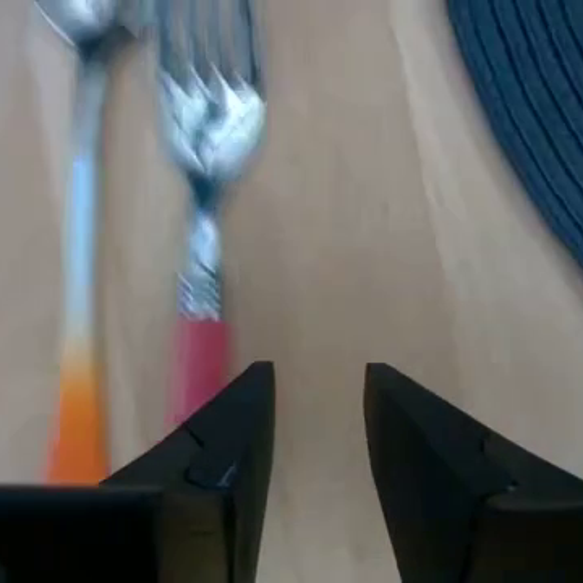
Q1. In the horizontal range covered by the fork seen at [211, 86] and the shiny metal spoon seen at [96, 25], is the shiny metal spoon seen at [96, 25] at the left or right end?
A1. left

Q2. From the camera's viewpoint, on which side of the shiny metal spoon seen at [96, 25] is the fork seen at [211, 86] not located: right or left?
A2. left

